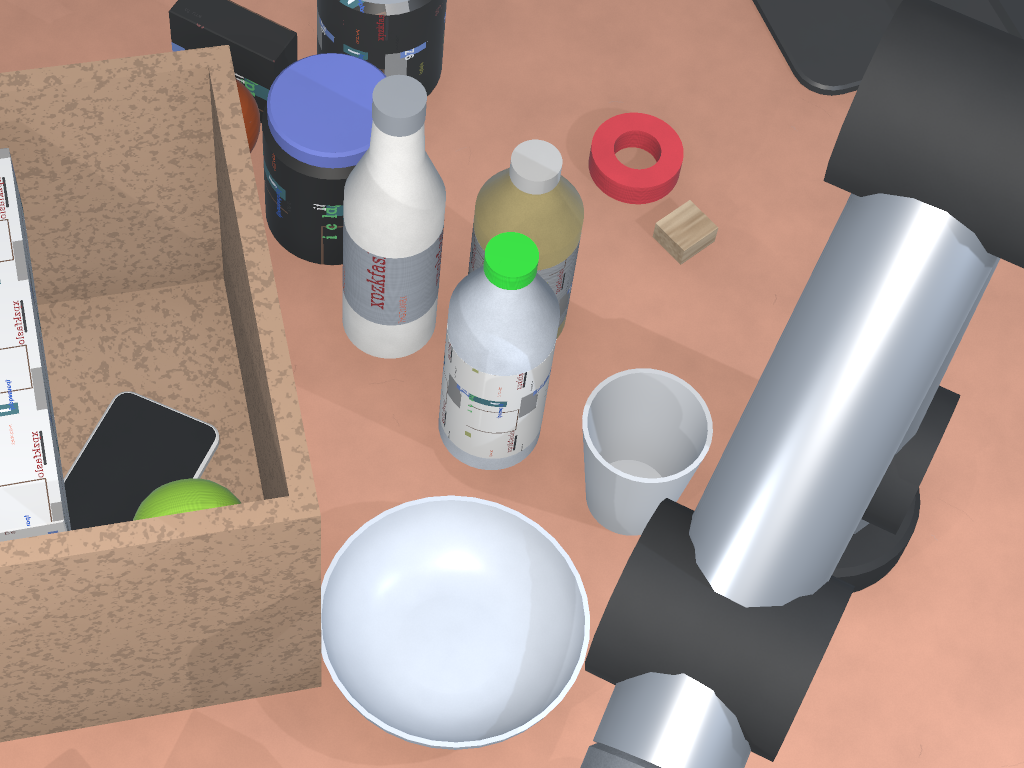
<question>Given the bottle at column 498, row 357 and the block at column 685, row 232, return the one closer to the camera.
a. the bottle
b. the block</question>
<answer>a</answer>
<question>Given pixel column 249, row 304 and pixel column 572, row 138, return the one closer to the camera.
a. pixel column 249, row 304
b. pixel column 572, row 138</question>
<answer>a</answer>
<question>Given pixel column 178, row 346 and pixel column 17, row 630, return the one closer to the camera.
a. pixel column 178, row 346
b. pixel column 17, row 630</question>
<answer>b</answer>
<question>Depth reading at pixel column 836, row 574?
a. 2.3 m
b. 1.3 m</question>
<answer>b</answer>
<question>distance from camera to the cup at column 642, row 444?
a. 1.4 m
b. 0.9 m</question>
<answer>a</answer>
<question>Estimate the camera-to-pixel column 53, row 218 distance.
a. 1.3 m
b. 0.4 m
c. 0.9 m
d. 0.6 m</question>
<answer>a</answer>
